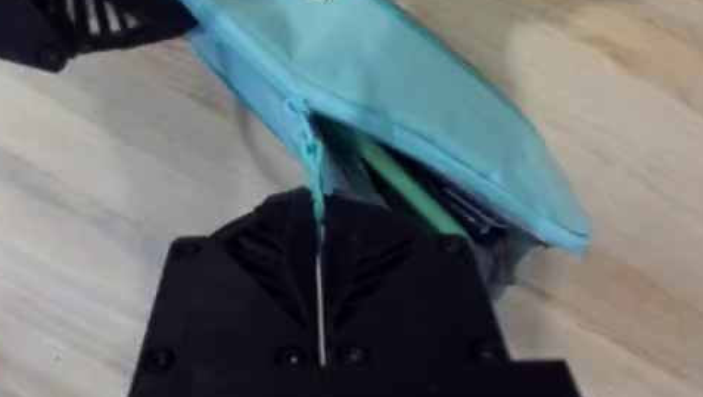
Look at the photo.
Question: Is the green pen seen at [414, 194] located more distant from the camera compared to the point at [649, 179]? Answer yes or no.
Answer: no

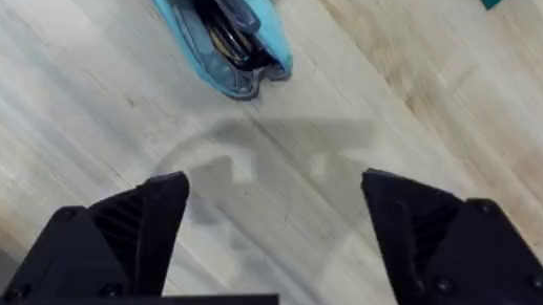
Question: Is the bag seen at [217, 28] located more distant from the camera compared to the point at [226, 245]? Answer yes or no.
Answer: no

